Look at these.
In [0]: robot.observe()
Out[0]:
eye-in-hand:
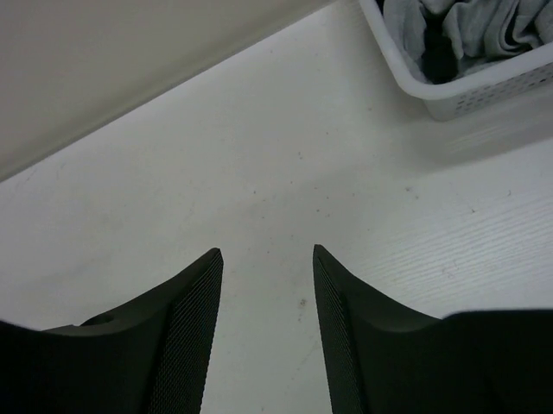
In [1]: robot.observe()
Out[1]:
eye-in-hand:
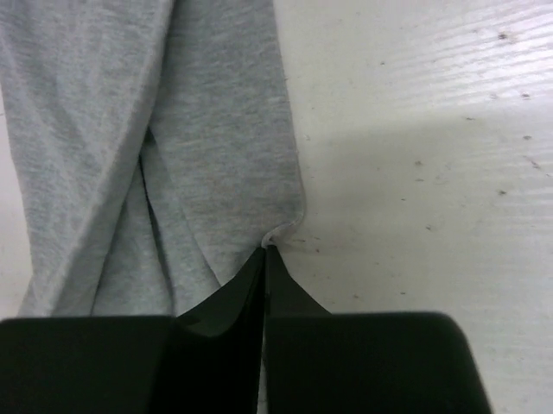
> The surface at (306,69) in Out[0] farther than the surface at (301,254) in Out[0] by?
Just about 9.7 centimeters.
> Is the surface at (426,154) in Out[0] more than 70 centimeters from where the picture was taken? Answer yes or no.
No
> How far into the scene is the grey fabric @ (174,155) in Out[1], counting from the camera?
About 16.2 centimeters from the camera.
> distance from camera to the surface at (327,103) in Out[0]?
45.5 centimeters from the camera.
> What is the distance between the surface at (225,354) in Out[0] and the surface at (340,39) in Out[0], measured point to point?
Close to 45.0 centimeters.
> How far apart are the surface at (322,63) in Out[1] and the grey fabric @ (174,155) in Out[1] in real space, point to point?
8.1 centimeters
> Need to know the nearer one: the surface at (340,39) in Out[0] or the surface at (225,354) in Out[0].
The surface at (225,354) in Out[0] is closer.
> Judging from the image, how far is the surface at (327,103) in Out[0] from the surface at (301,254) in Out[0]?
About 20.6 centimeters apart.
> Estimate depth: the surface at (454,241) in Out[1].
It's about 11.6 centimeters away.
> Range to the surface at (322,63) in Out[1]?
The camera is 12.3 centimeters from the surface at (322,63) in Out[1].
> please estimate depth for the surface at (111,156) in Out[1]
It's about 17.2 centimeters away.
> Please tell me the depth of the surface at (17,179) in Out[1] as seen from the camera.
About 22.6 centimeters.
